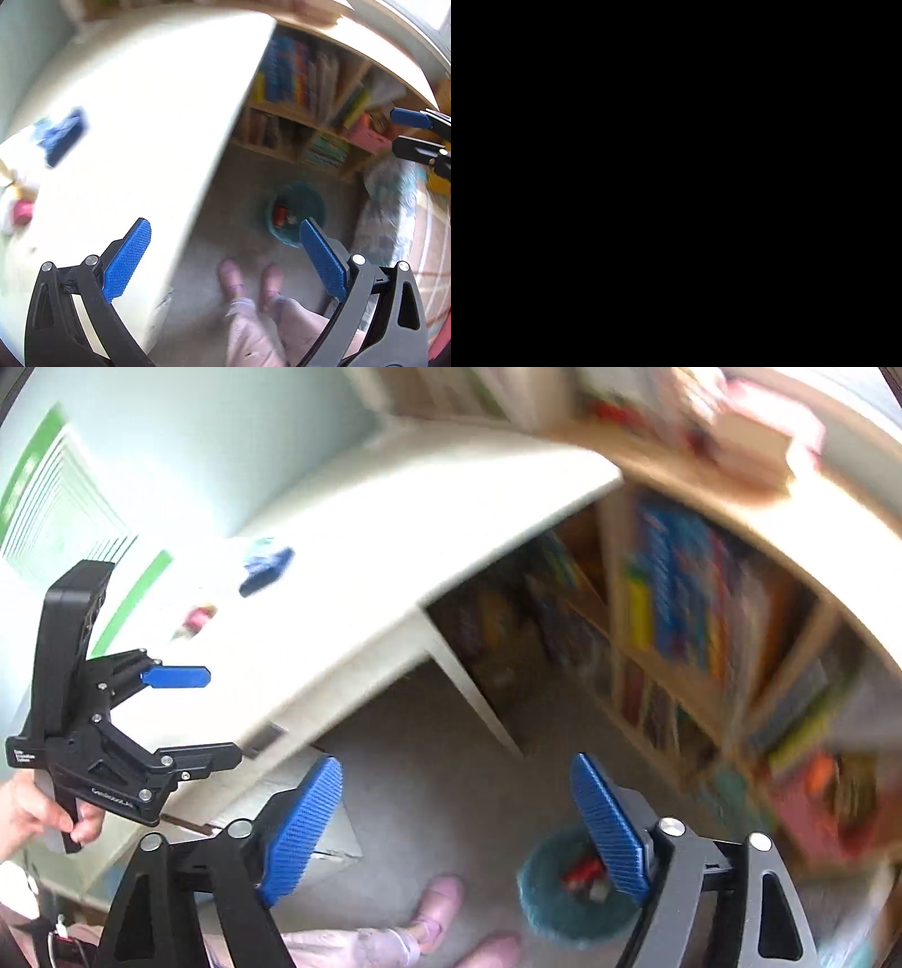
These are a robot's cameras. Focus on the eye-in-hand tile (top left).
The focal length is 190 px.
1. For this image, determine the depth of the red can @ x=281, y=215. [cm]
84.0 centimetres
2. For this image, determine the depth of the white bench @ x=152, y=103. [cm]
20.1 centimetres
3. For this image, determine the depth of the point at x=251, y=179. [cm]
95.7 centimetres
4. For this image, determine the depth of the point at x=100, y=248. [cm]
16.2 centimetres
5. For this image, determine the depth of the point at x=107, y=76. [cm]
22.2 centimetres
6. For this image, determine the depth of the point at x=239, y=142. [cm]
99.8 centimetres
